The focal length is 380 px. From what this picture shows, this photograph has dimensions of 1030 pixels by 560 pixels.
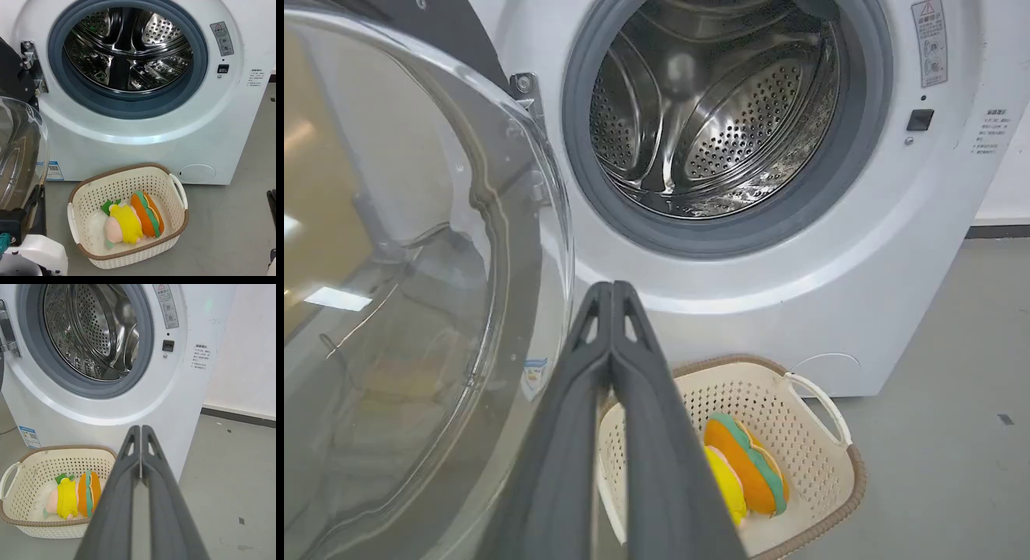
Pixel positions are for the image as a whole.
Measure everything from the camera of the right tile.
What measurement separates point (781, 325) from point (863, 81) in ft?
1.037

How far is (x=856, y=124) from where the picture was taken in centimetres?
41.8

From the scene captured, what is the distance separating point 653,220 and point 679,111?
36.9 cm

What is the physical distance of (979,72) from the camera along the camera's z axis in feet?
1.222

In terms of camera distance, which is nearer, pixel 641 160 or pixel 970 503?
pixel 970 503

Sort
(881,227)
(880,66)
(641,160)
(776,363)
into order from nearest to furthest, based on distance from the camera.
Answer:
(880,66), (881,227), (776,363), (641,160)

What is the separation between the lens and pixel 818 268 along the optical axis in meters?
0.524

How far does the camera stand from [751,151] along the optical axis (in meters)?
0.787

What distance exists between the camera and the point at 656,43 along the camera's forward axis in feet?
2.218

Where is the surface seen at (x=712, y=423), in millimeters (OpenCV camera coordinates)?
(81, 215, 583)

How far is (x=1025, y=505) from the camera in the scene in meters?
0.563

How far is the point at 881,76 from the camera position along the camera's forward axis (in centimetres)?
38.3

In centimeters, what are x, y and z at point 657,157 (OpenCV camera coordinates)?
(0.1, -25.9, 80.5)

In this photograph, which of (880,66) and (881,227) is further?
(881,227)

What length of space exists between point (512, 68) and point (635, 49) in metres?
0.399

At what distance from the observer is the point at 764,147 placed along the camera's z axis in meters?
0.766

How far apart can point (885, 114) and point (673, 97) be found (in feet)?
1.413
